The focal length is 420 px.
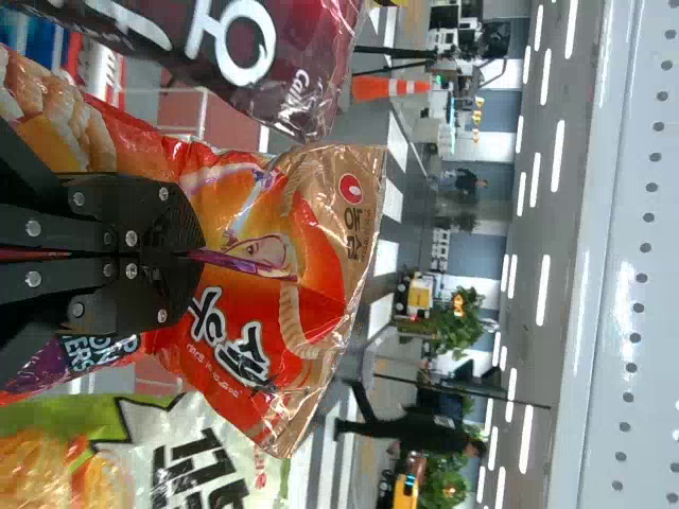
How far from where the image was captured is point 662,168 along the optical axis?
21.5 centimetres

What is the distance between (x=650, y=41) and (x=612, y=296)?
135 mm

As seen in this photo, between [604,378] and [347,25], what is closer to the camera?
[604,378]

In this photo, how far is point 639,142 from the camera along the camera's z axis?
8.56 inches

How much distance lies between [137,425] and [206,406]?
0.042 m

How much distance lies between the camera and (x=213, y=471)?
26.0 centimetres

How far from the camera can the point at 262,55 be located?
252 mm

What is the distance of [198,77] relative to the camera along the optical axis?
0.806ft

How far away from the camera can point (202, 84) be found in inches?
9.86

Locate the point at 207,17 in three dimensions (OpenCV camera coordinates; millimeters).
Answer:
(-77, -133, 233)

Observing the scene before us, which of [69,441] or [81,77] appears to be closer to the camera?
[69,441]

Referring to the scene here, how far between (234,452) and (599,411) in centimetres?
21.8

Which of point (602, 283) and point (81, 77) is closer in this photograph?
point (602, 283)

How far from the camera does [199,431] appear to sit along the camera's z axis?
10.47 inches

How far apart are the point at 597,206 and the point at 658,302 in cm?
5.9

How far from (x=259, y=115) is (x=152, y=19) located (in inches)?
2.97

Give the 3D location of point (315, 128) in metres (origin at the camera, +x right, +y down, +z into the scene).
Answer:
(-0.019, -0.082, 0.278)

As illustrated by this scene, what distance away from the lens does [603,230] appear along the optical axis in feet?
0.725

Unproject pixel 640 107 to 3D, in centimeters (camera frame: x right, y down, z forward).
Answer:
(15.5, -7.6, 21.7)

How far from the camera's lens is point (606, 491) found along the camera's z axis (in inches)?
8.72

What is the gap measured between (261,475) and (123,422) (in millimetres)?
94
